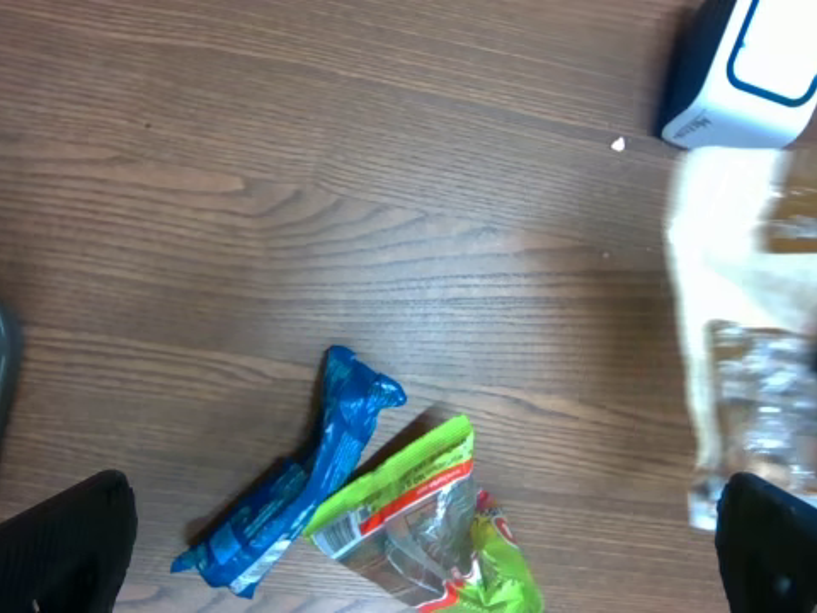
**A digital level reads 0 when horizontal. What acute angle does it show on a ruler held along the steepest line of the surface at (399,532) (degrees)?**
approx. 26°

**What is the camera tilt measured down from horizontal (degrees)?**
approx. 81°

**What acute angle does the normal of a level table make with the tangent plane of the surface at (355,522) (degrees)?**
approx. 44°

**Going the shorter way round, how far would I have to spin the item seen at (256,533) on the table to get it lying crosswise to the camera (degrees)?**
approx. 54°

